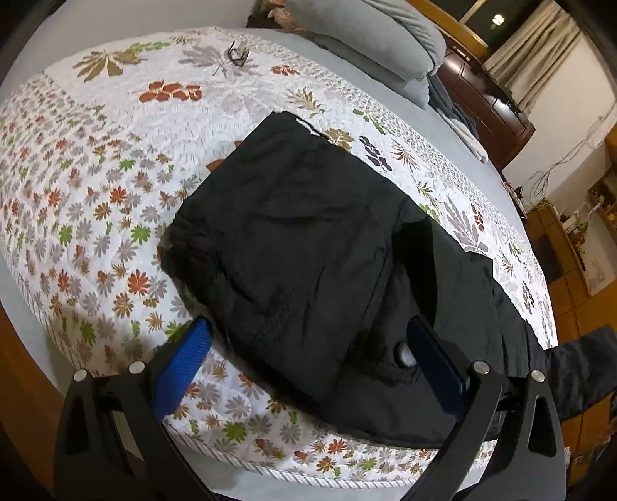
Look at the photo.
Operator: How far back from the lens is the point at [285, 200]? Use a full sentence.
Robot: The distance from the camera to the point at [285, 200] is 0.125 metres.
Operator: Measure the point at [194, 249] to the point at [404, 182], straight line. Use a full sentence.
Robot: Going straight from the point at [194, 249] to the point at [404, 182] covers 0.359 metres.
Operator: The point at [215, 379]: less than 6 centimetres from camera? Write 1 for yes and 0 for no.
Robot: 0
